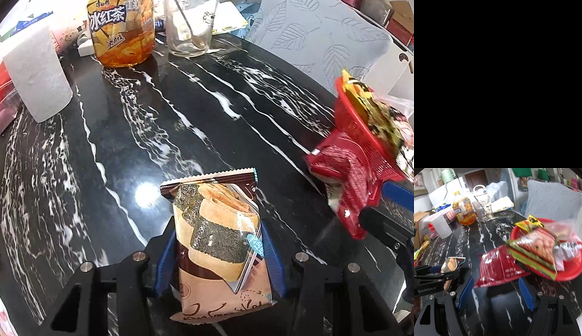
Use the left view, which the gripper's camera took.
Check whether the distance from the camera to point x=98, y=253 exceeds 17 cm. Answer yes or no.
No.
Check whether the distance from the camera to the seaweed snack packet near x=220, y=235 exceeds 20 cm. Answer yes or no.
No.
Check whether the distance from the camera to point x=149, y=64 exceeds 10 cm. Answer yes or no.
Yes.
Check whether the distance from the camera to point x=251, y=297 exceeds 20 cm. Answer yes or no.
No.
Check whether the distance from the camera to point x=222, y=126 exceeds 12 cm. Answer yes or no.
Yes.
